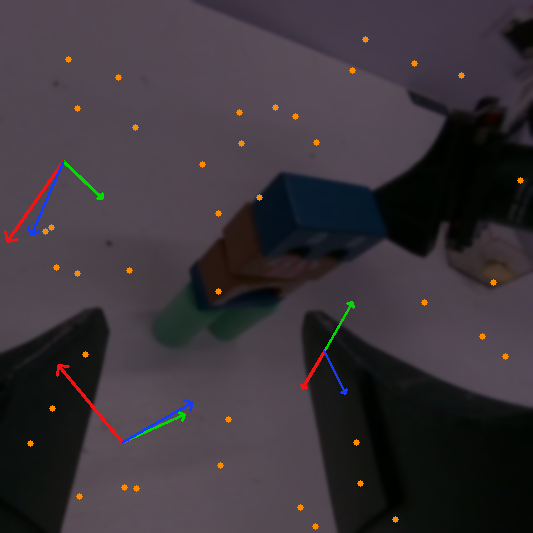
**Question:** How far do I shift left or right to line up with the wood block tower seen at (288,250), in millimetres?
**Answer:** Right by 39 millimetres.

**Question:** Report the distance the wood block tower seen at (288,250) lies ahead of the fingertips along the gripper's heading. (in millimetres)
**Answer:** 63 millimetres.

